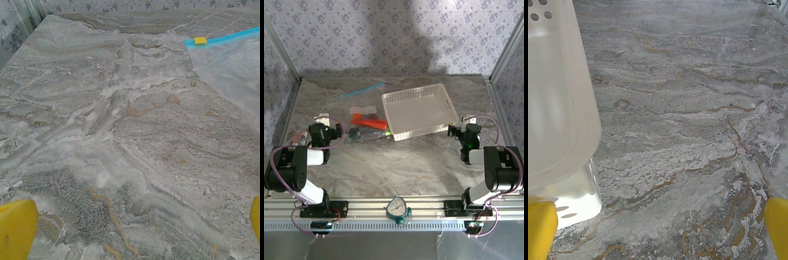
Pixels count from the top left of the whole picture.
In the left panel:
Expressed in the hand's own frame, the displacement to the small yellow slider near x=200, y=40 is 80 mm to the right, 58 mm up and 249 mm forward.
